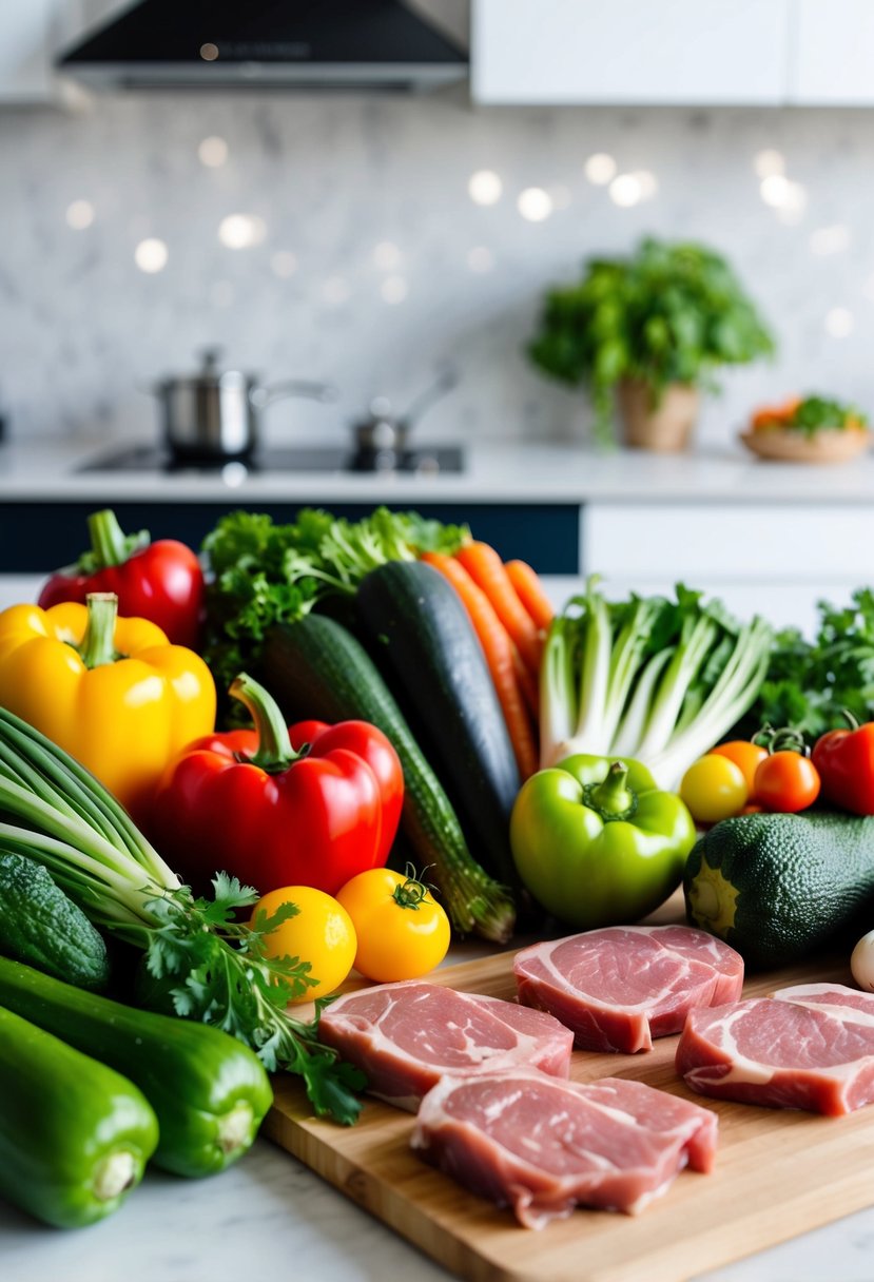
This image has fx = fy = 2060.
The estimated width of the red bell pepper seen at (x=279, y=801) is 8.6 cm.
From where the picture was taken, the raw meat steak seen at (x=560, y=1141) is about 71.2 cm away.
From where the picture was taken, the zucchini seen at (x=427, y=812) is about 92.7 cm away.
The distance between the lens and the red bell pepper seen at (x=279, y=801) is 86.1 cm.
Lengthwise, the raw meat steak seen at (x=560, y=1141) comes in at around 10.4 cm.
